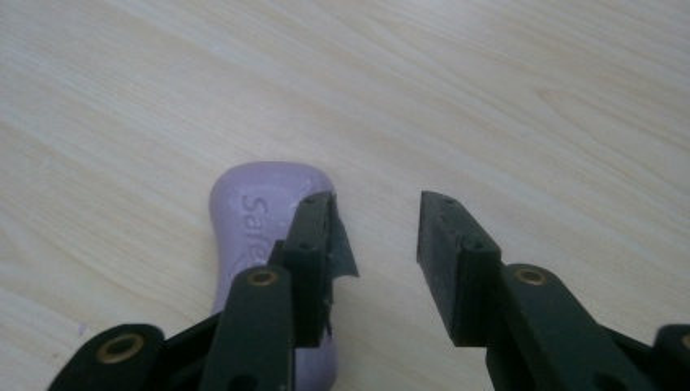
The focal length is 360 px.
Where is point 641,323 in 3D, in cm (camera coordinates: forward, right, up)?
(15.8, 13.4, -5.8)

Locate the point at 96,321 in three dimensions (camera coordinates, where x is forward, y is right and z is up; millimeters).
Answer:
(148, -104, -53)

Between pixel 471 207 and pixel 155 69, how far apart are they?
17.5cm

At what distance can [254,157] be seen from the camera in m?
0.17

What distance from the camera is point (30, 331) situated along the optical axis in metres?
0.15

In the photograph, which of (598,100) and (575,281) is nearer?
(575,281)

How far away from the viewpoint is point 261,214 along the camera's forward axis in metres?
0.14

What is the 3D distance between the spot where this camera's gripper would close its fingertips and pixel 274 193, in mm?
53

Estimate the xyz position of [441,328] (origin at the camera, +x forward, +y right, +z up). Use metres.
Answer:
(0.154, 0.042, -0.058)

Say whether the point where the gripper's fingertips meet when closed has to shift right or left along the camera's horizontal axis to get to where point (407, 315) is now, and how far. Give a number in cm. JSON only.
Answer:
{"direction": "right", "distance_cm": 1.9}

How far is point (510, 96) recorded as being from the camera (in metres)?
0.19

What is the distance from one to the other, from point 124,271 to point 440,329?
0.14 m

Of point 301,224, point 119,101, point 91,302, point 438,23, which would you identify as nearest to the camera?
point 301,224

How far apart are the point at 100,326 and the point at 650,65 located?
308 mm

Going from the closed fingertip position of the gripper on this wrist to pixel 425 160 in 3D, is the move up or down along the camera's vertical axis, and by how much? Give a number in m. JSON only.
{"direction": "up", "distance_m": 0.024}

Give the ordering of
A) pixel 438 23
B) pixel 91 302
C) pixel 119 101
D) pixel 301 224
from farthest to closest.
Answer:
pixel 438 23 > pixel 119 101 > pixel 91 302 > pixel 301 224

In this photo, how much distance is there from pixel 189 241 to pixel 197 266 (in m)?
0.01

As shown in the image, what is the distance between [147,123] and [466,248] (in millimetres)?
165

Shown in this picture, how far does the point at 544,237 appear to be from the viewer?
0.17 m

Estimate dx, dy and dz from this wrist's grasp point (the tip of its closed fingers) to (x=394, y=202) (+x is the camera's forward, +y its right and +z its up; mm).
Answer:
(56, 15, 3)

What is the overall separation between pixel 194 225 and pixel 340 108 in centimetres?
9.1

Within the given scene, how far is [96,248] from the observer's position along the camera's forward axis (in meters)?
0.16

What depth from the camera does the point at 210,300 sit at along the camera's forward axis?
153 millimetres

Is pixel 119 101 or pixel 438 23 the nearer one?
pixel 119 101

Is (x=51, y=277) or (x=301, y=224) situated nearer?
(x=301, y=224)

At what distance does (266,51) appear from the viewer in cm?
18.9

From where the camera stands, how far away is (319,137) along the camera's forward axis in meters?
0.18
